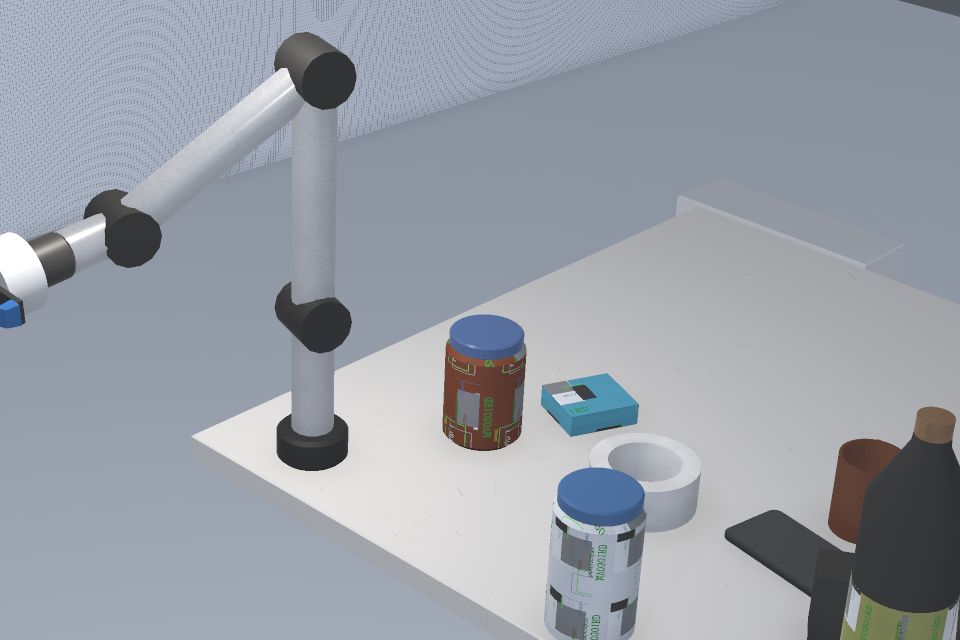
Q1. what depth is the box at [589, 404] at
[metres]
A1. 1.98m

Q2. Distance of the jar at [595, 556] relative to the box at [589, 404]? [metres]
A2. 0.42m

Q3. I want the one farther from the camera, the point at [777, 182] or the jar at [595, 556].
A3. the point at [777, 182]

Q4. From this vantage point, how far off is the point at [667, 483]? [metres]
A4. 1.80m

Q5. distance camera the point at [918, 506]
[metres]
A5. 1.41m

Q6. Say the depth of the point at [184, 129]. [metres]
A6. 4.63m

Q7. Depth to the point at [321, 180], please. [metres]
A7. 1.75m

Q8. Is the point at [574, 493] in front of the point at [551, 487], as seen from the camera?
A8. yes

